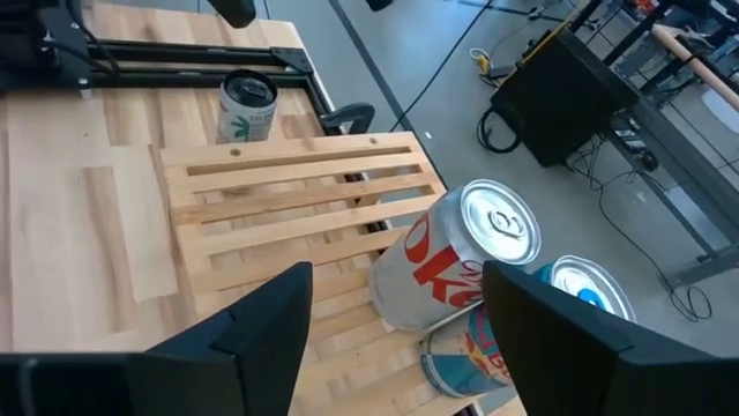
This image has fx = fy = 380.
Prompt: What side-to-side motion aligns the claw with the silver-and-red can located at (463,260)?
[A] 4 cm to the left
[B] 4 cm to the right
Response: B

Prompt: How much distance separates the camera from the silver-and-red can located at (463,260)?
[A] 39 cm
[B] 74 cm
[C] 20 cm
[D] 10 cm
Response: C

